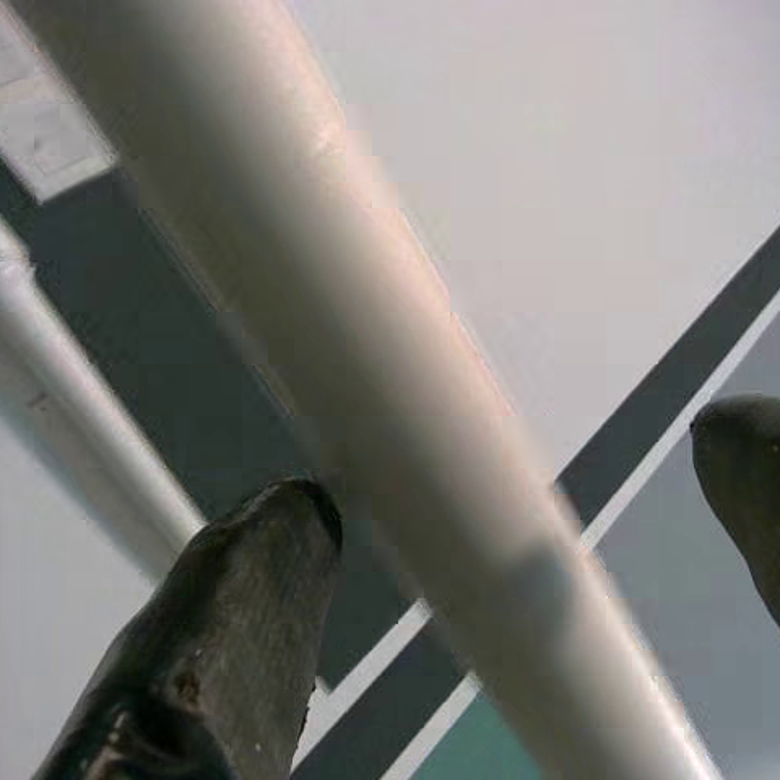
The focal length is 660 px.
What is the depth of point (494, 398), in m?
0.092
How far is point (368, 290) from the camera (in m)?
0.080
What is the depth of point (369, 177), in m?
0.082
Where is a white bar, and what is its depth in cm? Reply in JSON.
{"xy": [207, 90], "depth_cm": 7.1}
